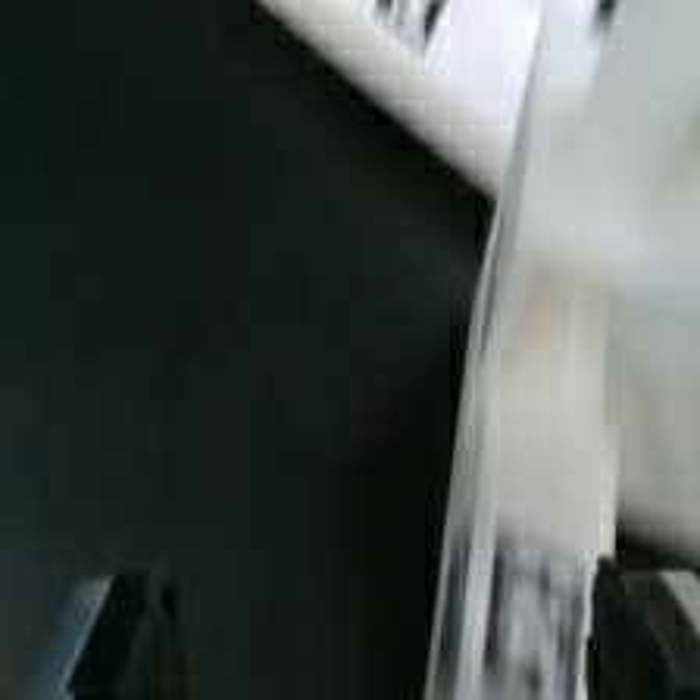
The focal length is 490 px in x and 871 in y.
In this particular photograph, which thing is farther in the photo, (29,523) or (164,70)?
(164,70)

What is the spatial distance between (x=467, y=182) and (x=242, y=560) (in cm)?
9.8

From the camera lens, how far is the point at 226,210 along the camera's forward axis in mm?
164

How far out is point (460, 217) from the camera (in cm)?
16.2

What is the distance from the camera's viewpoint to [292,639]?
0.136 m

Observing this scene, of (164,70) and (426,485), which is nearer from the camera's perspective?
(426,485)

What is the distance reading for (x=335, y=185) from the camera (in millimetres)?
165

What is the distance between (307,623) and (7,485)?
0.302 ft

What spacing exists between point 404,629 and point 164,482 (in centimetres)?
7.4

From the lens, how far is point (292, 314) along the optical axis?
0.156 m

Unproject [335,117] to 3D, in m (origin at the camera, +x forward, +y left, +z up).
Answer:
(0.170, 0.007, 0.044)

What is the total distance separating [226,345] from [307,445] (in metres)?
0.032

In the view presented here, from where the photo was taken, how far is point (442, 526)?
14.2 centimetres

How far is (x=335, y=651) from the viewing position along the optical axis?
13.6 centimetres

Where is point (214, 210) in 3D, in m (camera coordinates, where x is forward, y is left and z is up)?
(0.165, 0.047, 0.025)

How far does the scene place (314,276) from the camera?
159mm

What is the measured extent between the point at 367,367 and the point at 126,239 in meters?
0.083

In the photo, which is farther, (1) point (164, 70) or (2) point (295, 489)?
(1) point (164, 70)

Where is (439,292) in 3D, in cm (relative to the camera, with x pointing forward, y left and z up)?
(15.7, -2.7, 0.9)

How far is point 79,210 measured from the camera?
0.166m

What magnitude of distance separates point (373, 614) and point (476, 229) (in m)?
0.076
